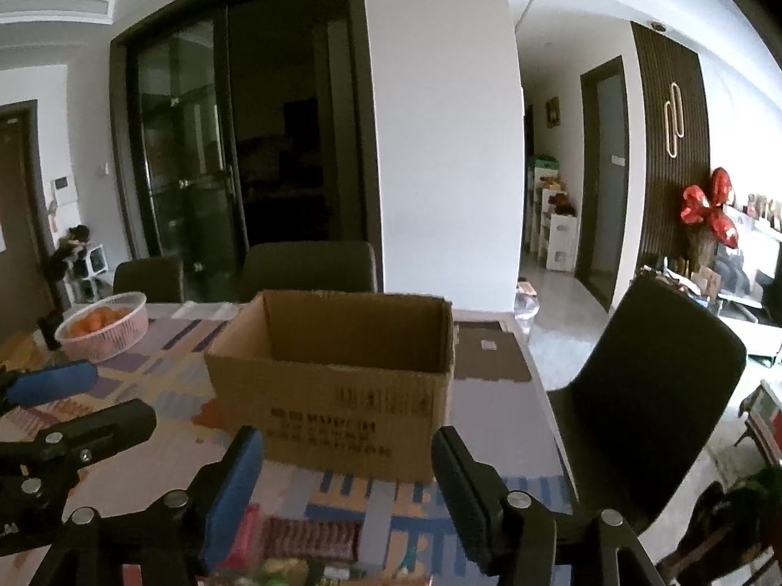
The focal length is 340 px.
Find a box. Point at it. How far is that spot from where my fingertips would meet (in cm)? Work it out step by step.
Where the fingertips would meet: pixel (349, 434), depth ≈ 12.9 cm
Box: pixel (340, 379), depth ≈ 28.0 cm
Forward = object depth - fingertip depth = 28.0 - 12.9 = 15.1 cm
Right of the fingertips ≈ -0.6 cm
Down from the fingertips ≈ -0.4 cm
Straight-line distance = √(forward² + right² + down²) = √(15.1² + (-0.6)² + (-0.4)²) = 15.1 cm
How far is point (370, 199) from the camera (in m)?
1.34
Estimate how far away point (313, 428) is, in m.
0.32
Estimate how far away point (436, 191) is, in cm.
126.4
